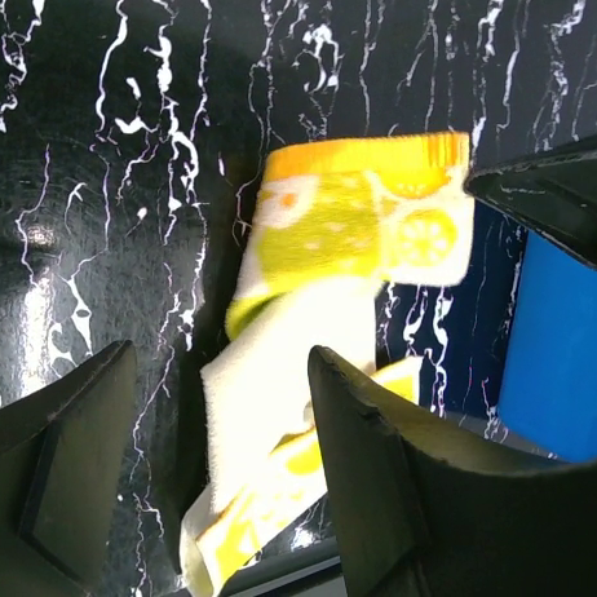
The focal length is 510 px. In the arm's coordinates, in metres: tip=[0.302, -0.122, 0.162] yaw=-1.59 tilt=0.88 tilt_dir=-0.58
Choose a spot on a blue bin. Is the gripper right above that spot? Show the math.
Blue bin: pixel (569, 352)
Going straight down, the gripper lands at: (74, 289)
Gap right in the image ≈ 0.426 m
Gap up in the image ≈ -0.078 m
Image right, in the arm's axes = (cos(yaw), sin(yaw)) = (cos(-1.59), sin(-1.59)) = (-0.019, -1.000)
Image up, in the arm's axes = (-sin(yaw), cos(yaw)) = (1.000, -0.019)
Move = gap right × image right + gap up × image up = 0.426 × (-0.019, -1.000) + (-0.078) × (1.000, -0.019) = (-0.086, -0.425) m
Goal = tip + move = (0.302, -0.122) + (-0.086, -0.425) = (0.216, -0.547) m
Distance to move = √((-0.086)² + (-0.425)²) = 0.434 m
Lined up (within 0.02 m)? 0.434 ≥ 0.02, so no
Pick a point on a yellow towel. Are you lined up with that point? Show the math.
Yellow towel: pixel (356, 224)
Going straight down, the gripper lands at: (74, 289)
Gap right in the image ≈ 0.146 m
Gap up in the image ≈ 0.037 m
Image right, in the arm's axes = (cos(yaw), sin(yaw)) = (cos(-1.59), sin(-1.59)) = (-0.019, -1.000)
Image up, in the arm's axes = (-sin(yaw), cos(yaw)) = (1.000, -0.019)
Move = gap right × image right + gap up × image up = 0.146 × (-0.019, -1.000) + 0.037 × (1.000, -0.019) = (0.034, -0.147) m
Goal = tip + move = (0.302, -0.122) + (0.034, -0.147) = (0.336, -0.269) m
Distance to move = √(0.034² + (-0.147)²) = 0.151 m
Lined up (within 0.02 m)? 0.151 ≥ 0.02, so no
